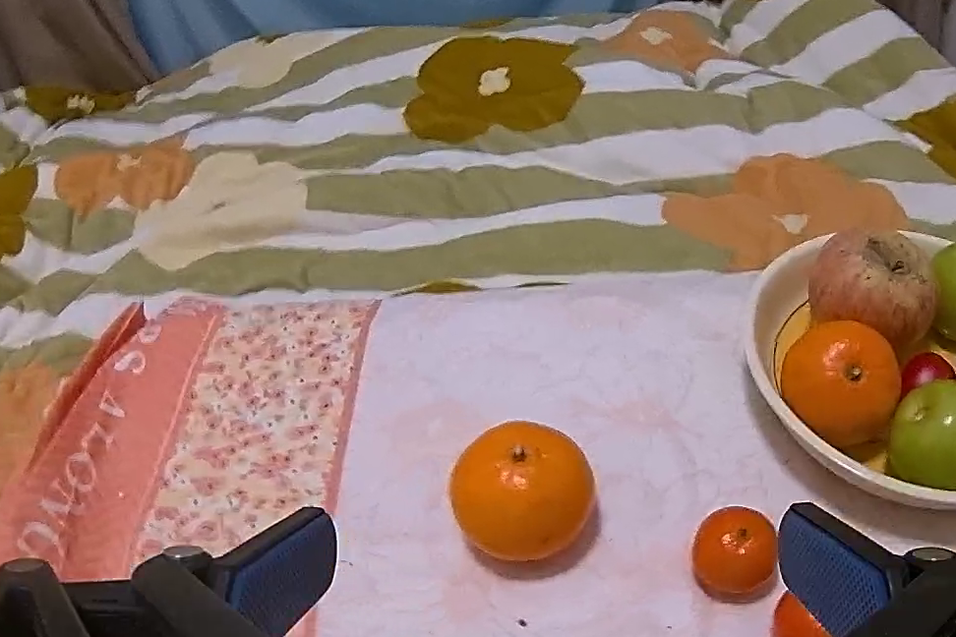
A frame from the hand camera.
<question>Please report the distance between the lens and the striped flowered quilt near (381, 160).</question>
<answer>35.9 inches</answer>
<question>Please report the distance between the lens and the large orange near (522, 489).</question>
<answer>11.5 inches</answer>
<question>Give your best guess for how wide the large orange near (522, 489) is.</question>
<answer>2.4 inches</answer>
